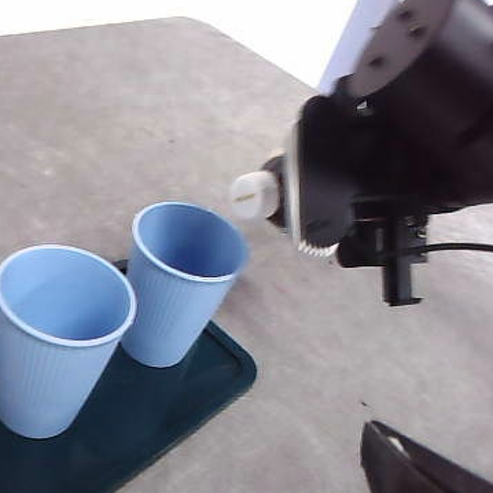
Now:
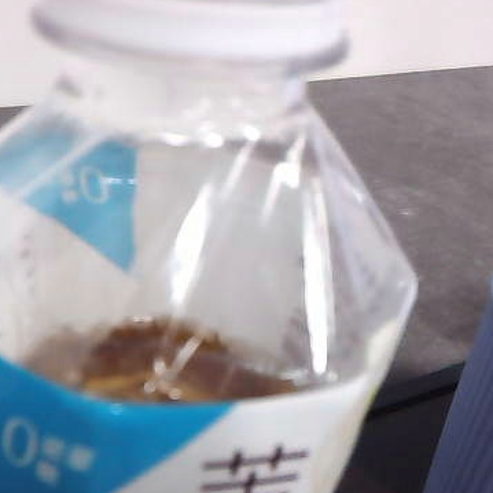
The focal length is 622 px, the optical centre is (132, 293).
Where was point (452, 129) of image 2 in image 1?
[101, 90]
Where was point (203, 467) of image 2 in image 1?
out of view
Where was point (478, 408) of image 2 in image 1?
out of view
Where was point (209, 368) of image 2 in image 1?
out of view
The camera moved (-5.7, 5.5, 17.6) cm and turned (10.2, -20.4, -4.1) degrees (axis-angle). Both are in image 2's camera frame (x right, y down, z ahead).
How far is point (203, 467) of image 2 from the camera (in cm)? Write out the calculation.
In image 1: out of view, so can't triangulate
Depth by eye ~ 6.3 cm
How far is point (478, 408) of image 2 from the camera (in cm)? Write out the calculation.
In image 1: out of view, so can't triangulate
Depth by eye ~ 18.9 cm
